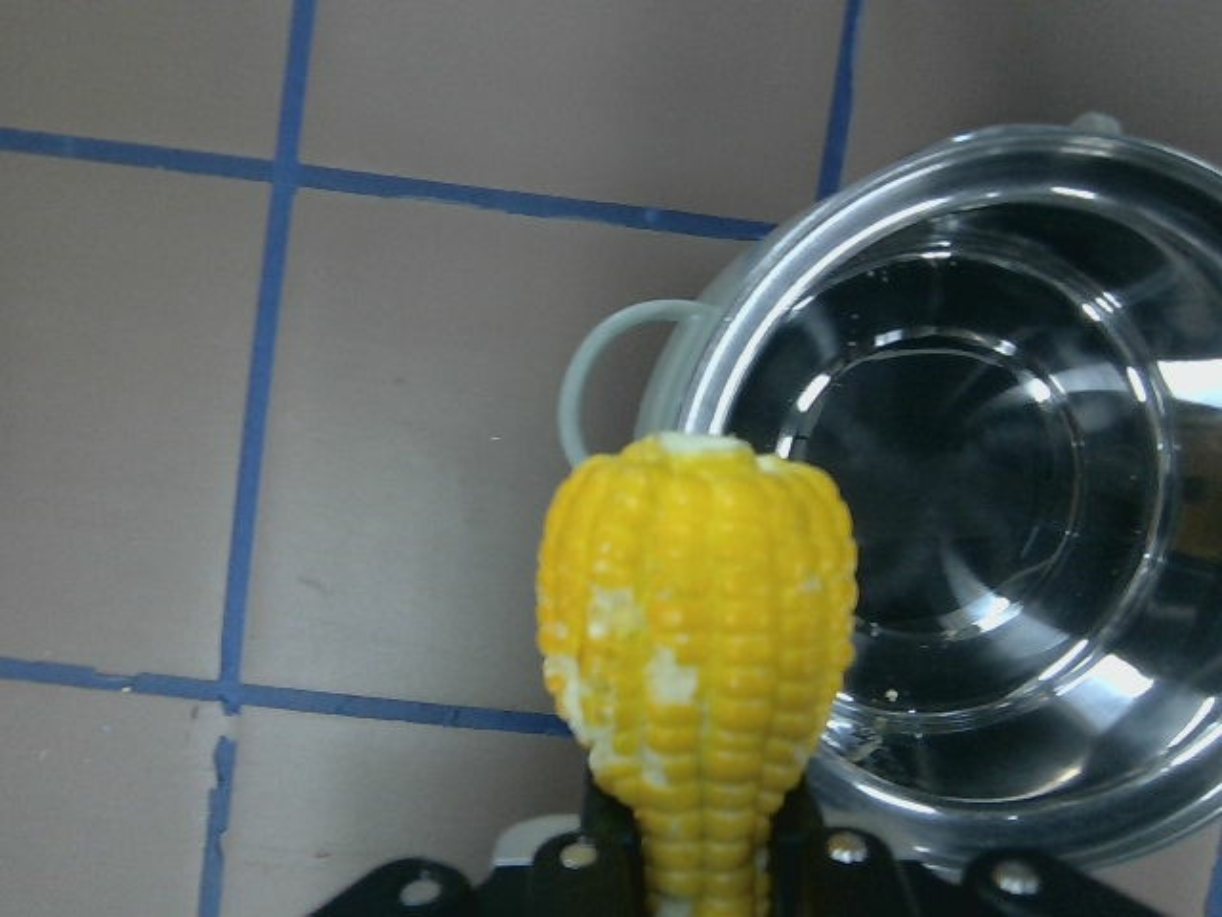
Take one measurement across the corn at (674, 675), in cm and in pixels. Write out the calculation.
True span ≈ 4.6 cm
Endpoints: (545, 675), (841, 675)
Span in the image = 841 − 545 = 296 px
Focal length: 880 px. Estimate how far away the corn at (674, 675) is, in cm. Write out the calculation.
Depth = focal length × true span ÷ span in the image = 880 × 4.6 ÷ 296 = 13.7 cm
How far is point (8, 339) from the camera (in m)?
0.390
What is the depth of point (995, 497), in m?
0.377
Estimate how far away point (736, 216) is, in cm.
39.4
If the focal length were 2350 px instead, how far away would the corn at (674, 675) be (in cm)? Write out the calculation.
Depth = focal length × true span ÷ span in the image = 2350 × 4.6 ÷ 296 = 36.5 cm
